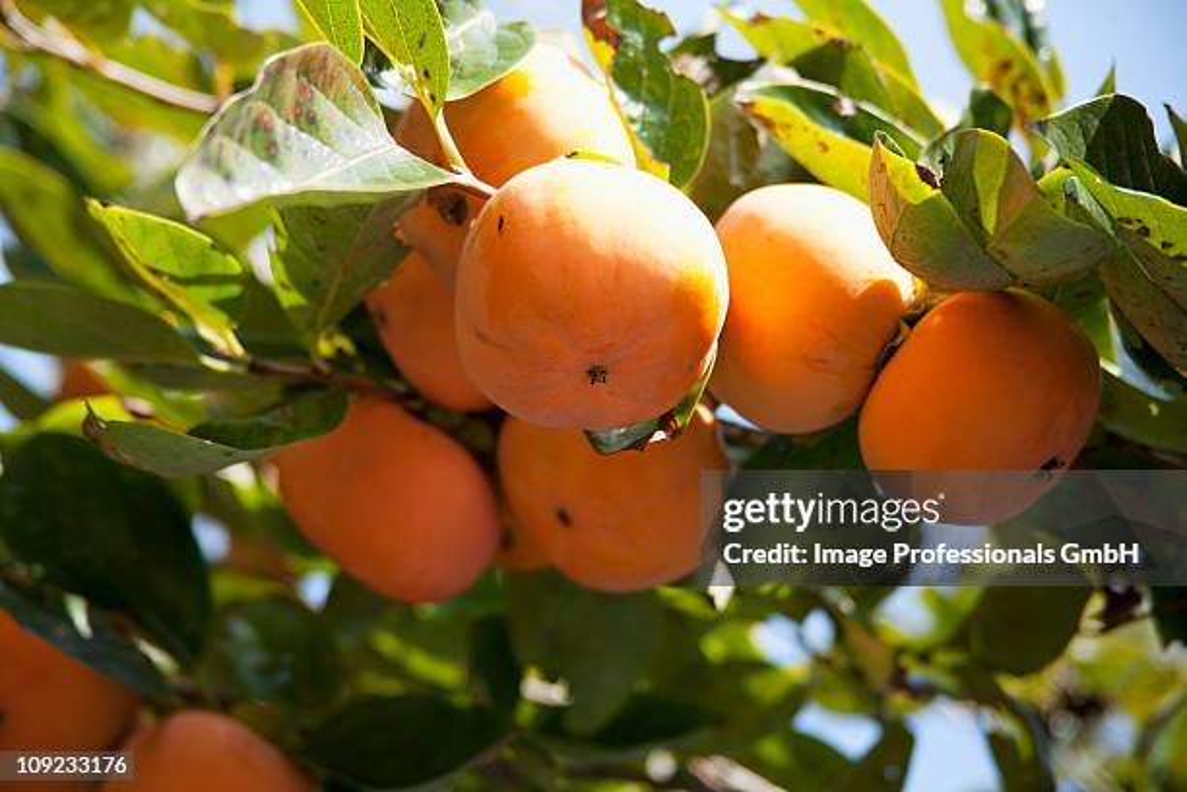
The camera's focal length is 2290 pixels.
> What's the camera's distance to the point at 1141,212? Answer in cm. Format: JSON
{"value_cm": 62}
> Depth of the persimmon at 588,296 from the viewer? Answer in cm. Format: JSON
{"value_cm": 61}
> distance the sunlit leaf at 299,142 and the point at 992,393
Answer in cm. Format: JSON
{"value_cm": 21}
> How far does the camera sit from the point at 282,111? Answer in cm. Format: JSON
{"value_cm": 60}
